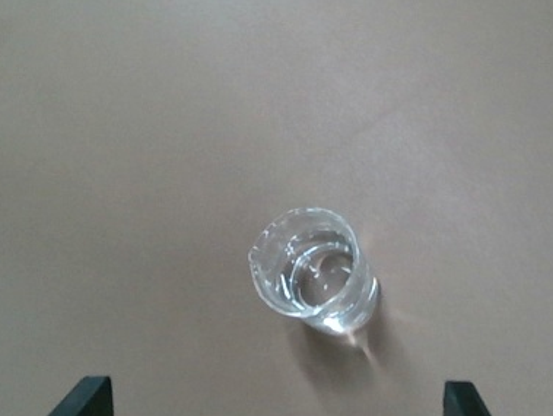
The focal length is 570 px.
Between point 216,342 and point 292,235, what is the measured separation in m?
0.07

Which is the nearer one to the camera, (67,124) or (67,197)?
(67,197)

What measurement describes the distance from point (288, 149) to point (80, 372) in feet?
0.56

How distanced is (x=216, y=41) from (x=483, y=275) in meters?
0.23

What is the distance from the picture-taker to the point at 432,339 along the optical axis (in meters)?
0.27

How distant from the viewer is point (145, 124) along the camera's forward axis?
380 millimetres

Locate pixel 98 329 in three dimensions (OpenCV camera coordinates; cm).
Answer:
(-10.1, 6.9, 33.3)

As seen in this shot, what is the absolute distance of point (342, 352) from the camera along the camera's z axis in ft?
0.92

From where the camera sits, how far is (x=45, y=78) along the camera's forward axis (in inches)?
16.96

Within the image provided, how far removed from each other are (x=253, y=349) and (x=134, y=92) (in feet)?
0.66

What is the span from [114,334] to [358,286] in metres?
0.15

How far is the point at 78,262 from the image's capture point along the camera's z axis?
0.36 meters

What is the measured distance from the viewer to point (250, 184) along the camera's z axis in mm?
335

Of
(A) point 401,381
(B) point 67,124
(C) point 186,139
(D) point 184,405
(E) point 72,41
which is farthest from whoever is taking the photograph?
(E) point 72,41

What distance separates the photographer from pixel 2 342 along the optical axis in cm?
35.3

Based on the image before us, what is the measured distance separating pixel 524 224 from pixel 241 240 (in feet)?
0.50

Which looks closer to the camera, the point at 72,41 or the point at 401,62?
the point at 401,62

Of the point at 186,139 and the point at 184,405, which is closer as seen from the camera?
the point at 184,405

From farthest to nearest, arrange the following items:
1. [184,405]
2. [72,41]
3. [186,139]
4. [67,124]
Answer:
[72,41] > [67,124] > [186,139] > [184,405]

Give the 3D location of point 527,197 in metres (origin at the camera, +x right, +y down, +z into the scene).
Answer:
(0.127, -0.005, 0.276)

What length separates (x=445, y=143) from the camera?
30.2cm

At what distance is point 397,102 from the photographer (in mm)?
322

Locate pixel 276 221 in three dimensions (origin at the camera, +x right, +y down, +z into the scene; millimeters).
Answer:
(0, 7, 320)
